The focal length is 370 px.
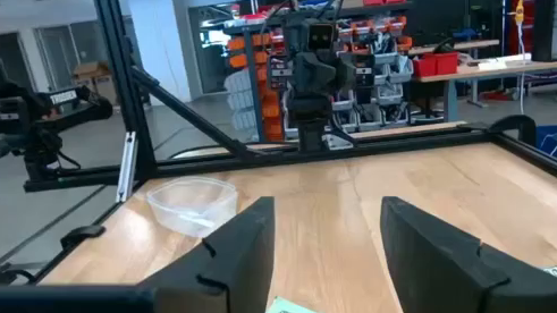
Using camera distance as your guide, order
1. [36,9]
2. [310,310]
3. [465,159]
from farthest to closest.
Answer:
[36,9]
[465,159]
[310,310]

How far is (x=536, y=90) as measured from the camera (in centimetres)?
404.0

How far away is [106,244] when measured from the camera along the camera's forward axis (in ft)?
1.76

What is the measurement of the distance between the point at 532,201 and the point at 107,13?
780 mm

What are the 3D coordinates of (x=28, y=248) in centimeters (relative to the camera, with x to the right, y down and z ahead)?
(-152.3, 56.4, 229.1)

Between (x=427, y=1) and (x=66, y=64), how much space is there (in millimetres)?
4441

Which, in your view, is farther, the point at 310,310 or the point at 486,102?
the point at 486,102

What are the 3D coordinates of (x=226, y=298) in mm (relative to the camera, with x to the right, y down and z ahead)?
(-8, 22, 58)

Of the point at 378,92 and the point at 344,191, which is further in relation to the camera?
the point at 378,92

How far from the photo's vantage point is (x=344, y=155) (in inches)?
29.60

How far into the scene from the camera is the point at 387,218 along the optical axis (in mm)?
99

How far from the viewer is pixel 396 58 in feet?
7.05

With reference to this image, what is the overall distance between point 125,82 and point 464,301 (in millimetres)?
775

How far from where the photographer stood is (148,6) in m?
4.74

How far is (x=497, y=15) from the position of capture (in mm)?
3894

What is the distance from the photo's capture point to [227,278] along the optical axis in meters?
0.06

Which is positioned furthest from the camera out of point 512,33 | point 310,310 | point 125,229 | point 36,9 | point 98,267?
point 36,9

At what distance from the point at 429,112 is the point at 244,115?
150.0 centimetres

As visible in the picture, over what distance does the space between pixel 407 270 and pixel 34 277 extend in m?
0.53

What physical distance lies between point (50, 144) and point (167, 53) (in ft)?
14.38

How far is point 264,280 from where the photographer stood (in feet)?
0.29

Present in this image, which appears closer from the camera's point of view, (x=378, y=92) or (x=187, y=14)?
(x=378, y=92)

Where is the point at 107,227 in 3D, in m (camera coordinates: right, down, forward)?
(-0.270, 0.112, 0.590)
